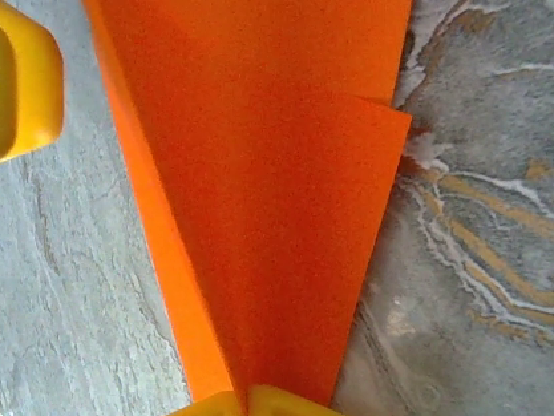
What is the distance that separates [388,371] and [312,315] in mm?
14

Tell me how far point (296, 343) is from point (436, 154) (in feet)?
0.12

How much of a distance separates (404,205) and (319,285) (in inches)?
0.73

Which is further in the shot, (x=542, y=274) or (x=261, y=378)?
(x=261, y=378)

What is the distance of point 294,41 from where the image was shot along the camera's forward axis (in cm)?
8.2

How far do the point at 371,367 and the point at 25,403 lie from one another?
165 mm

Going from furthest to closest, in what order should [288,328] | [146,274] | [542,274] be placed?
[146,274], [288,328], [542,274]

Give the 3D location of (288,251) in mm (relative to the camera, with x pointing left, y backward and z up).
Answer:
(-2, -85, -7)

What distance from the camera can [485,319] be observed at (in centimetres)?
6.9

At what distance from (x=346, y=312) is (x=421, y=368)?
1.4cm

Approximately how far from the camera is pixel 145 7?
0.10m

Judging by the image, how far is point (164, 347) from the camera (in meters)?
0.12

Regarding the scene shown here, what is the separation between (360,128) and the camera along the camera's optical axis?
7.8 centimetres

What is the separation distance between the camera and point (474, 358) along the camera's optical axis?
0.230 ft

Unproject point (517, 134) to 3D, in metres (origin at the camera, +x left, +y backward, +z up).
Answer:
(-0.029, -0.066, 0.009)

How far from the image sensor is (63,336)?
0.16 m

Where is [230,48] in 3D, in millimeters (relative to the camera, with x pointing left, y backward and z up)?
(8, -88, 27)

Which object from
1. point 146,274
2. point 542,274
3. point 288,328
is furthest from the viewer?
point 146,274

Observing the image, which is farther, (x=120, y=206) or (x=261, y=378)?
(x=120, y=206)

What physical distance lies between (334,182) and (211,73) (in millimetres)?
30

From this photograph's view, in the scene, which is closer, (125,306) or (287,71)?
(287,71)

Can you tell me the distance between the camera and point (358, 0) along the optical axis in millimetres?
77

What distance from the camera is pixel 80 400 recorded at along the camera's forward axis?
0.514 feet
